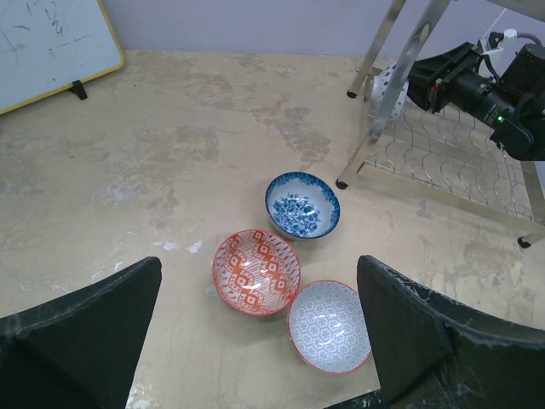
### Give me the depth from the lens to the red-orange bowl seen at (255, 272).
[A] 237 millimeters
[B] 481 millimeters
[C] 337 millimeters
[B] 481 millimeters

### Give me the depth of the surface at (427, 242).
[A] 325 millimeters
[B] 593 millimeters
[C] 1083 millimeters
[B] 593 millimeters

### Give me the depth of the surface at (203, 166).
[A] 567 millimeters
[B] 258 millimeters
[A] 567 millimeters

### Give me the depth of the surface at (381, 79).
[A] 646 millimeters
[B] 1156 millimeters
[A] 646 millimeters

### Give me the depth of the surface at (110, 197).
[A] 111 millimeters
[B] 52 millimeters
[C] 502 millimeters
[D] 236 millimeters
[C] 502 millimeters

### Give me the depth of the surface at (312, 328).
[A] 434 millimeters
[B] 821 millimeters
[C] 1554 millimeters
[A] 434 millimeters

